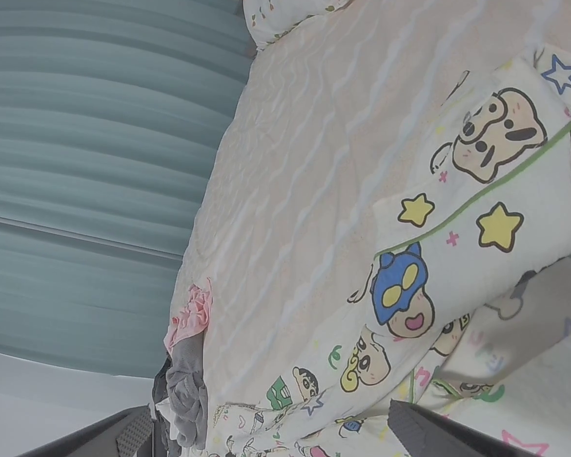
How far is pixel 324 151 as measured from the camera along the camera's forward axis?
32.5cm

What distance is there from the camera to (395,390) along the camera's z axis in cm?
13.1

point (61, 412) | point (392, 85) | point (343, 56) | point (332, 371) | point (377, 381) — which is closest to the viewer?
point (377, 381)

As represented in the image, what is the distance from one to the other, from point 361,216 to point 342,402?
0.16 meters

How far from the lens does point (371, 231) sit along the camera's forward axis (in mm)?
220

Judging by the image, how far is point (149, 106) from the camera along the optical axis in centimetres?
123.7

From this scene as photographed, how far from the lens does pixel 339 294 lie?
0.751 ft

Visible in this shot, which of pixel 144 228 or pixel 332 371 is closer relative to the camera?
pixel 332 371

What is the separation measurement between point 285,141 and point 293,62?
240mm

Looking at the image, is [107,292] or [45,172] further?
[107,292]

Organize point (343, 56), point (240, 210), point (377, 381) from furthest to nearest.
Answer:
point (240, 210)
point (343, 56)
point (377, 381)

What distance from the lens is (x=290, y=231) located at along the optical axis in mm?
346

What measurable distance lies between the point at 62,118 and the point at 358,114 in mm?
1615

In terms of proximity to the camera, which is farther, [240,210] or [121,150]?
[121,150]

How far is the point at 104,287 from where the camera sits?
1.58m

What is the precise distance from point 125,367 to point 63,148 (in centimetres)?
208.6

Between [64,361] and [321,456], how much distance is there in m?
2.91

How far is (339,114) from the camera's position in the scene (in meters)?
0.32

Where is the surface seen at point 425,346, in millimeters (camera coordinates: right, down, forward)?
(80, 62, 122)

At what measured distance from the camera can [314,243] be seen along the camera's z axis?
28.8 cm

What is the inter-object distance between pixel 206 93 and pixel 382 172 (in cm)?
138.9

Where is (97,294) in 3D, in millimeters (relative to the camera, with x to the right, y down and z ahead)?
(-1436, 445, 1579)

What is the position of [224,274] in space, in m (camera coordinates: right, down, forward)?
(-0.141, 0.105, 0.568)
